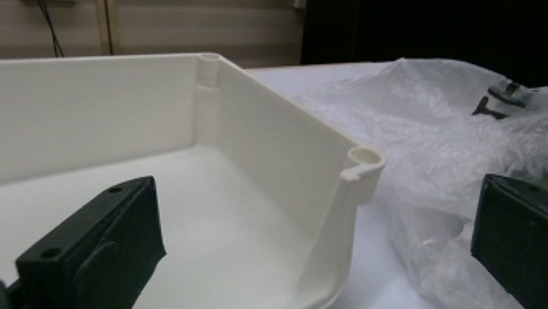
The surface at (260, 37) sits 70.5 inches from the camera.
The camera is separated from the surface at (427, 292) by 7.8 inches.
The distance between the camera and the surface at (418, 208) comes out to 8.3 inches.
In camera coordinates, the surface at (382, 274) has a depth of 8.5 inches.
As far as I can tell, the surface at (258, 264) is 8.2 inches from the camera.
